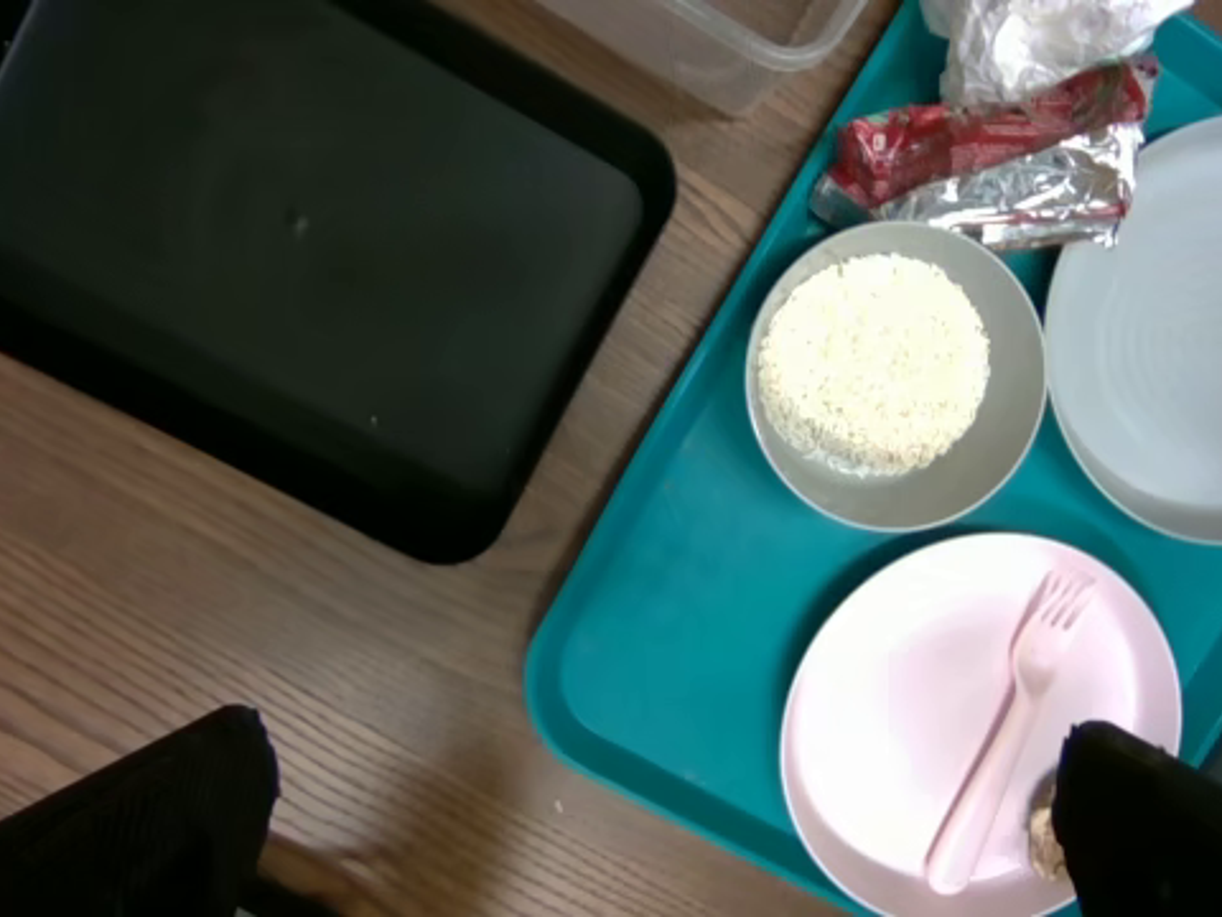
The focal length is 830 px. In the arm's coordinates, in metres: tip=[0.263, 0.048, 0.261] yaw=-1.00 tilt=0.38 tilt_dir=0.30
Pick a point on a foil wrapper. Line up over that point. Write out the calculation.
Foil wrapper: pixel (1052, 199)
Going straight down, the gripper lands at: (598, 481)
Gap right in the picture ≈ 0.176 m
Gap up in the picture ≈ 0.116 m
Picture right, in the arm's axes = (cos(yaw), sin(yaw)) = (cos(-1.00), sin(-1.00)) = (0.540, -0.841)
Picture up, in the arm's axes = (-sin(yaw), cos(yaw)) = (0.841, 0.540)
Move = gap right × picture right + gap up × picture up = 0.176 × (0.540, -0.841) + 0.116 × (0.841, 0.540) = (0.193, -0.085) m
New position = tip + move = (0.263, 0.048) + (0.193, -0.085) = (0.456, -0.037) m
Length of the move = √(0.193² + (-0.085)²) = 0.211 m
Already lined up (within 0.02 m)? 0.211 ≥ 0.02, so no
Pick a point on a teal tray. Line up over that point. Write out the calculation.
Teal tray: pixel (711, 576)
Going straight down, the gripper lands at: (598, 481)
Gap right in the picture ≈ 0.050 m
Gap up in the picture ≈ -0.043 m
Picture right, in the arm's axes = (cos(yaw), sin(yaw)) = (cos(-1.00), sin(-1.00)) = (0.540, -0.841)
Picture up, in the arm's axes = (-sin(yaw), cos(yaw)) = (0.841, 0.540)
Move = gap right × picture right + gap up × picture up = 0.050 × (0.540, -0.841) + (-0.043) × (0.841, 0.540) = (-0.009, -0.065) m
New position = tip + move = (0.263, 0.048) + (-0.009, -0.065) = (0.254, -0.017) m
Length of the move = √((-0.009)² + (-0.065)²) = 0.066 m
Already lined up (within 0.02 m)? 0.066 ≥ 0.02, so no
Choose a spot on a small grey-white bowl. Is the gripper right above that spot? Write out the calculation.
Small grey-white bowl: pixel (910, 500)
Going straight down, the gripper lands at: (598, 481)
Gap right in the picture ≈ 0.133 m
Gap up in the picture ≈ -0.006 m
Picture right, in the arm's axes = (cos(yaw), sin(yaw)) = (cos(-1.00), sin(-1.00)) = (0.540, -0.841)
Picture up, in the arm's axes = (-sin(yaw), cos(yaw)) = (0.841, 0.540)
Move = gap right × picture right + gap up × picture up = 0.133 × (0.540, -0.841) + (-0.006) × (0.841, 0.540) = (0.067, -0.115) m
New position = tip + move = (0.263, 0.048) + (0.067, -0.115) = (0.330, -0.067) m
Length of the move = √(0.067² + (-0.115)²) = 0.133 m
Lined up (within 0.02 m)? 0.133 ≥ 0.02, so no
